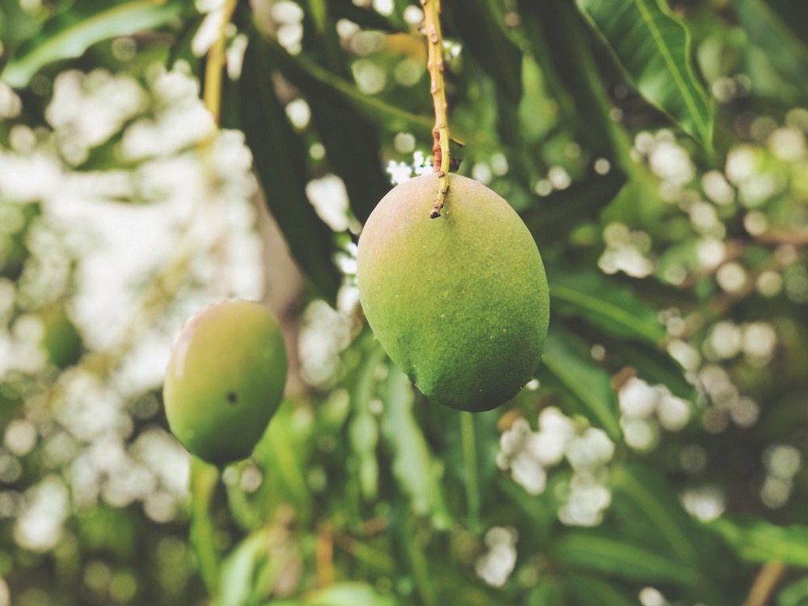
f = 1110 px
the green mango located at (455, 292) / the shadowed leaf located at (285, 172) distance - 0.26 meters
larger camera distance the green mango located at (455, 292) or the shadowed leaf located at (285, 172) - the shadowed leaf
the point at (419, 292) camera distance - 0.47 meters
